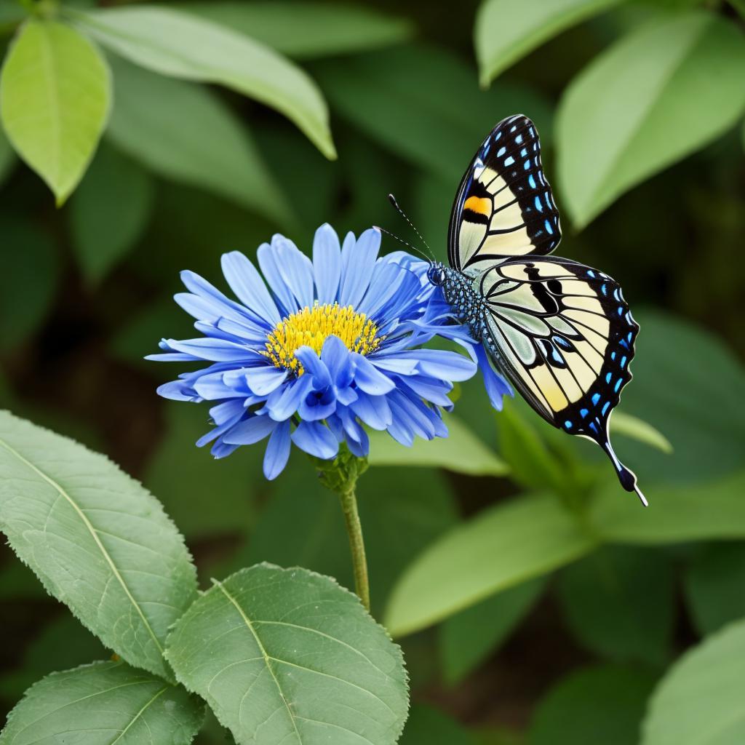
I'd like the real length of the butterfly at (535, 292), please. [cm] Tell me briefly.
It's 8.1 centimeters long.
Actual length of the blue flower at (321, 350), please. [cm] Tell me briefly.
That's around 6.1 centimeters.
Give me the depth of the green leaf at (212, 61). [cm] Tell me briefly.
Around 34.6 centimeters.
